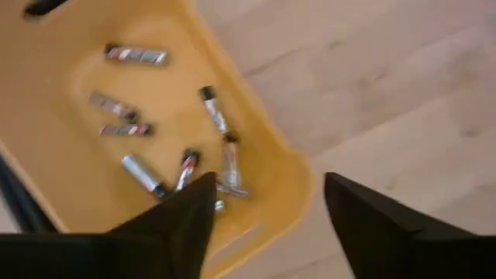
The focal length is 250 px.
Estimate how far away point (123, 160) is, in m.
0.213
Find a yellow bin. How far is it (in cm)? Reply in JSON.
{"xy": [64, 160], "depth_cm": 17.0}
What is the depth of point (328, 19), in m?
0.217
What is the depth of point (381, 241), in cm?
6.9
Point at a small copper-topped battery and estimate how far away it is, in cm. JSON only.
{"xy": [126, 111], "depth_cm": 21.3}
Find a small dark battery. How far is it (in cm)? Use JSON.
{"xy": [119, 53], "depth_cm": 20.8}
